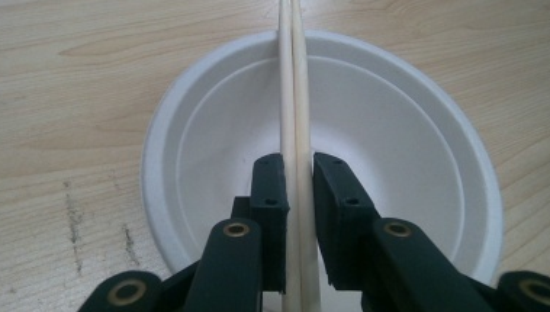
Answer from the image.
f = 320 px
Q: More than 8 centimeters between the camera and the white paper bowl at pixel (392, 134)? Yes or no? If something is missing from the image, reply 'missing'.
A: Yes.
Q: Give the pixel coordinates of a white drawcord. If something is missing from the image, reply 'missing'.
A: missing
